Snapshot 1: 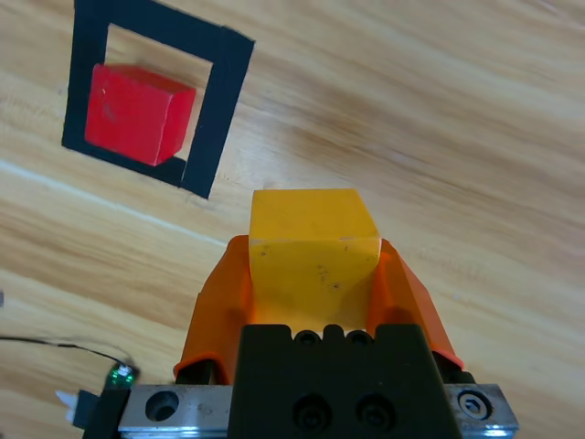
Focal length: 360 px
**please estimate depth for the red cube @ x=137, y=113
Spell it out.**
eighteen centimetres

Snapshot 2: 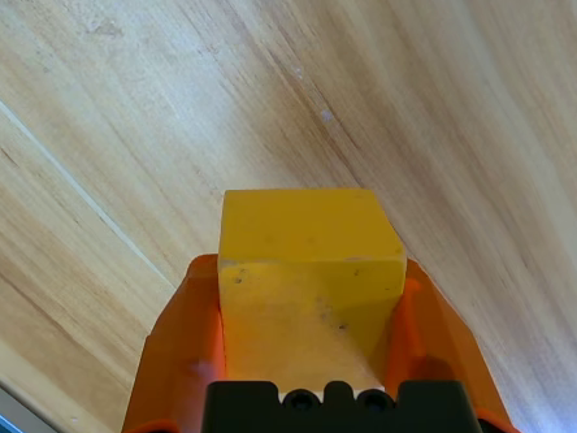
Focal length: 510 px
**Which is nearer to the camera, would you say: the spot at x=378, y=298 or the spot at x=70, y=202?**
the spot at x=378, y=298

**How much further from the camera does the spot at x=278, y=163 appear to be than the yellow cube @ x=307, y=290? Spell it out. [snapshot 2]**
nine centimetres

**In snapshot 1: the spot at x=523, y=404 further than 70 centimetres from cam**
no

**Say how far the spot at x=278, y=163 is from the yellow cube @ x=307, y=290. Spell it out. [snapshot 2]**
ten centimetres

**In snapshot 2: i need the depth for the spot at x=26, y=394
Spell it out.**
twenty-six centimetres

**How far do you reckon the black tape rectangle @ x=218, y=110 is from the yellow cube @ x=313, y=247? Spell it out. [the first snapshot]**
fourteen centimetres

